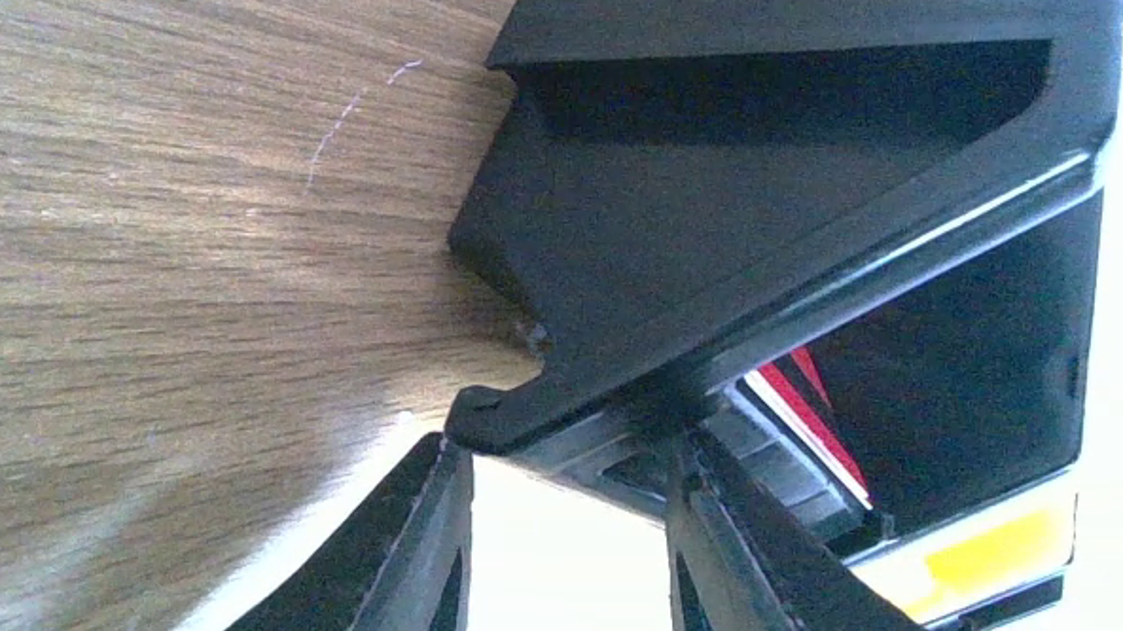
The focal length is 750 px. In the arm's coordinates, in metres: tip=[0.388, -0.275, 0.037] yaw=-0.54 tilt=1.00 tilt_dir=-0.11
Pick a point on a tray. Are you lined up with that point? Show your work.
Tray: pixel (773, 184)
Going straight down, the gripper lands at: (567, 477)
Gap right in the image ~ 0.006 m
Gap up in the image ~ 0.037 m
Image right, in the arm's axes = (cos(yaw), sin(yaw)) = (cos(-0.54), sin(-0.54)) = (0.858, -0.514)
Image up, in the arm's axes = (-sin(yaw), cos(yaw)) = (0.514, 0.858)
Move = gap right * image right + gap up * image up = 0.006 * (0.858, -0.514) + 0.037 * (0.514, 0.858) = (0.024, 0.029) m
Goal = tip + move = (0.388, -0.275) + (0.024, 0.029) = (0.412, -0.246) m
Distance to move = sqrt(0.024**2 + 0.029**2) = 0.038 m
Lined up (within 0.02 m)? 0.038 >= 0.02, so no
